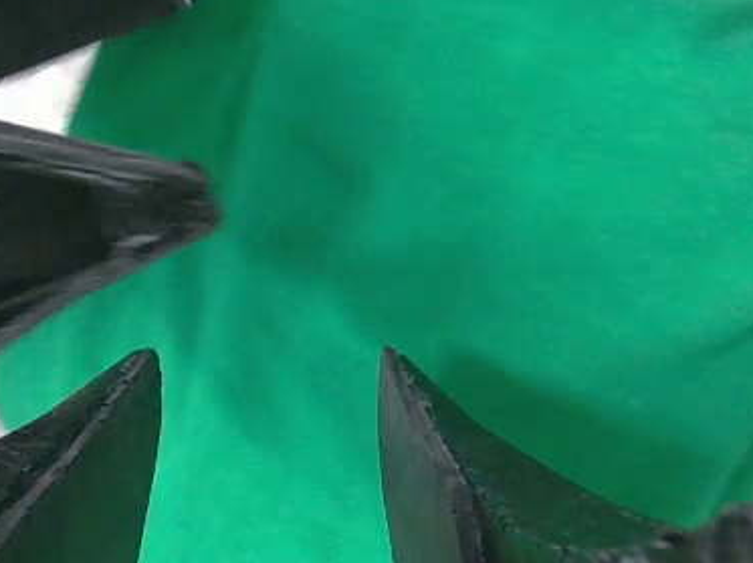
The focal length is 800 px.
1. In this wrist-cam shot, is the green cloth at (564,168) on the left or the right side of the fingers?
(A) right (B) left
(A)
2. Find the depth of the green cloth.
(A) 13.5 cm (B) 27.8 cm
(A)
